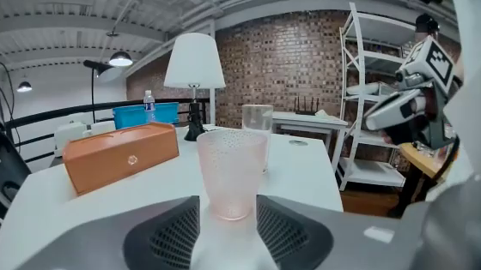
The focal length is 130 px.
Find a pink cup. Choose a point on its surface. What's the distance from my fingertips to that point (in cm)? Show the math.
Where the fingertips would meet: pixel (238, 192), depth ≈ 11.0 cm
Pink cup: pixel (231, 155), depth ≈ 12.3 cm
Ahead = object depth - fingertip depth = 12.3 - 11.0 = 1.3 cm
Right of the fingertips ≈ -0.6 cm
Down from the fingertips ≈ -3.2 cm
Total distance = √(ahead² + right² + down²) = √(1.3² + (-0.6)² + (-3.2)²) = 3.5 cm
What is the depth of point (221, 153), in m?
0.13
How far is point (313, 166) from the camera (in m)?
0.27
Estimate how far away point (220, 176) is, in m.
0.12
